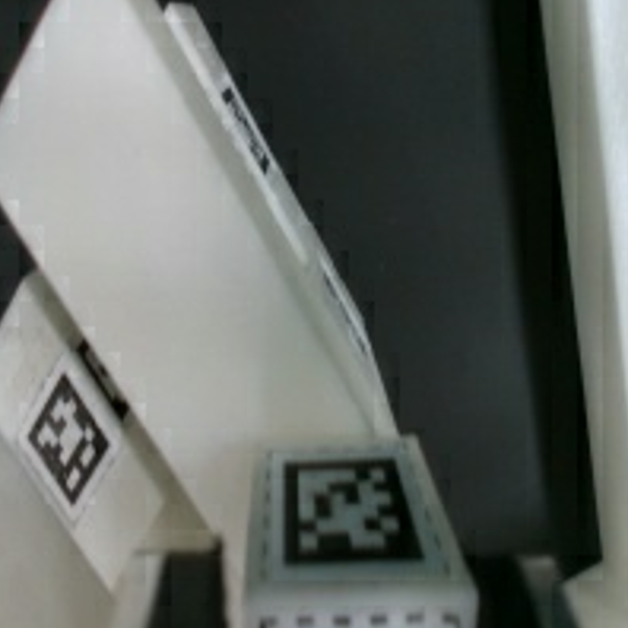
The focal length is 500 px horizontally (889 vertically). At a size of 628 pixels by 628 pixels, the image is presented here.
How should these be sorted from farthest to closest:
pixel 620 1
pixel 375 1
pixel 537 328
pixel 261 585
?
pixel 537 328
pixel 375 1
pixel 620 1
pixel 261 585

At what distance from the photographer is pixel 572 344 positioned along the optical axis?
8.00 inches

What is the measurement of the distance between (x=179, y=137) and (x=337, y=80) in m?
0.108

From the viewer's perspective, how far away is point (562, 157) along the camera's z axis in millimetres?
185

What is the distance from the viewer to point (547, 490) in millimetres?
211

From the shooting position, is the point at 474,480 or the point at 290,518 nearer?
the point at 290,518

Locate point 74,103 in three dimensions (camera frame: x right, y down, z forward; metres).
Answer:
(-0.040, -0.020, 0.084)

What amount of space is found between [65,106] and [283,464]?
5.0 centimetres

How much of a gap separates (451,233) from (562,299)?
0.156 ft

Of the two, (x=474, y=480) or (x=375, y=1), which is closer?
(x=375, y=1)

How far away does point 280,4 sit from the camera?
17.9 cm

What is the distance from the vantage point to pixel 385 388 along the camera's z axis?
0.662ft

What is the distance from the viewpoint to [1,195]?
8.5cm

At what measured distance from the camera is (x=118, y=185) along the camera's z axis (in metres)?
0.086

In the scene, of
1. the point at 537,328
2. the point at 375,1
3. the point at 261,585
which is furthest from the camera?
the point at 537,328

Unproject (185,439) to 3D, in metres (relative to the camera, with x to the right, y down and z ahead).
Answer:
(-0.024, 0.013, 0.094)

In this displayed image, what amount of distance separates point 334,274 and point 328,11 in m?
0.053

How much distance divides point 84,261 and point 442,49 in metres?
0.139

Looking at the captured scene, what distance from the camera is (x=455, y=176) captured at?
19.1 cm

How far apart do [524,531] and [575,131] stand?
3.75 inches

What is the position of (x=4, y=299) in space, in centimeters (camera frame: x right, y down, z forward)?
(-11.7, -0.3, 18.8)

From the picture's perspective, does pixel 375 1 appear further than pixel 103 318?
Yes

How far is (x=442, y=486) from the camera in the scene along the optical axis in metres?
0.209
